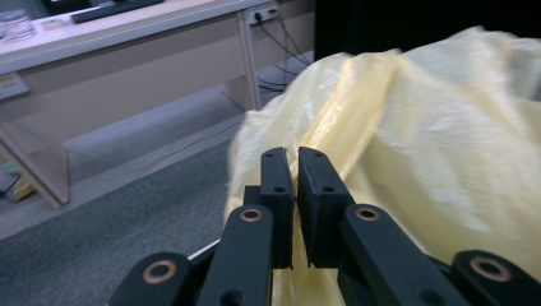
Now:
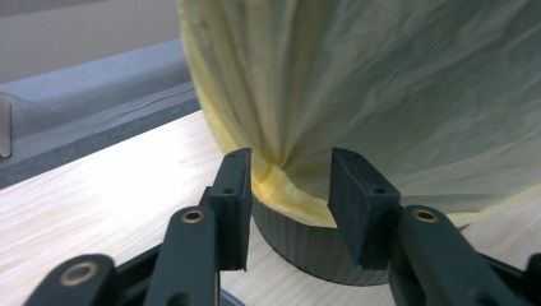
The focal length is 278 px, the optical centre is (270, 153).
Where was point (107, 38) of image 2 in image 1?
[151, 93]
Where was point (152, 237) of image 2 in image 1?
out of view
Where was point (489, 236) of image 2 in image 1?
out of view
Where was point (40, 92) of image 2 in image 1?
[91, 136]
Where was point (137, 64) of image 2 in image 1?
[174, 104]
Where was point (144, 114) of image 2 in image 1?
[183, 157]
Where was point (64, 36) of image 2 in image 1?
[115, 95]
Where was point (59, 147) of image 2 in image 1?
[109, 192]
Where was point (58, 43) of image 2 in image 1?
[109, 102]
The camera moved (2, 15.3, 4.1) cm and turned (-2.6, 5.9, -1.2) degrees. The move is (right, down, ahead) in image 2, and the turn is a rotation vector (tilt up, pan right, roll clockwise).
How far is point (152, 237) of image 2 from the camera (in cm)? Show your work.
In image 1: out of view, so can't triangulate
Estimated depth ≈ 26.2 cm
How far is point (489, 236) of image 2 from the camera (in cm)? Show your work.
In image 1: out of view, so can't triangulate
Estimated depth ≈ 25.7 cm
